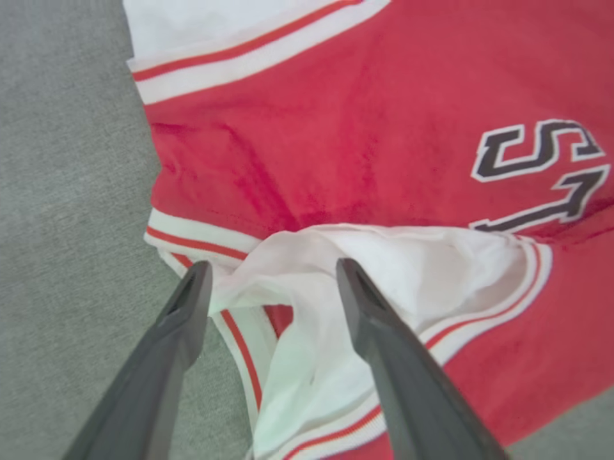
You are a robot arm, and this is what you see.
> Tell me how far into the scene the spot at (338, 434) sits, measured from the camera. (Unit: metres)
0.137 m from the camera.
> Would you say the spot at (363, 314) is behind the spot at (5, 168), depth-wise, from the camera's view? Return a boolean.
False
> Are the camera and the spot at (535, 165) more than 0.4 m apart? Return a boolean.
False
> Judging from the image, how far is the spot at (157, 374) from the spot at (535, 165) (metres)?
About 0.210 m.
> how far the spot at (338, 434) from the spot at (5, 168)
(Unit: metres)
About 0.204 m.
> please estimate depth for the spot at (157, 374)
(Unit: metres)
Depth: 0.064 m.
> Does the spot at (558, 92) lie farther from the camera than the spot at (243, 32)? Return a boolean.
True
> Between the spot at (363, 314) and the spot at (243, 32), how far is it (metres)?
They're about 0.153 m apart.
